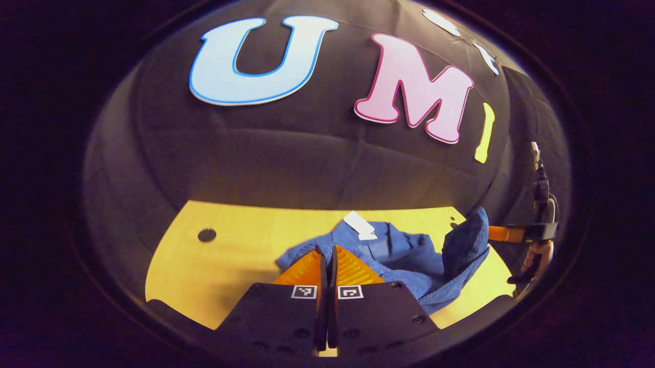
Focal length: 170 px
**For the white neck tag at (359, 225) and the yellow wooden table at (240, 245), whose distance to the camera is larger?**
the white neck tag

**Which is nearer in depth, the black booth wall at (317, 153) or pixel (351, 74)?**
pixel (351, 74)

**What's the z-distance of pixel (215, 186) from the camera? Give it in mm.**
about 430 mm

**Compute the depth of pixel (227, 189) in camera coordinates. Give it in mm.**
about 449 mm

**Estimate the distance between the camera and pixel (329, 113). Give it in mm.**
about 344 mm

**Given pixel (280, 114) and pixel (404, 219), return the one closer to the camera.**
pixel (280, 114)

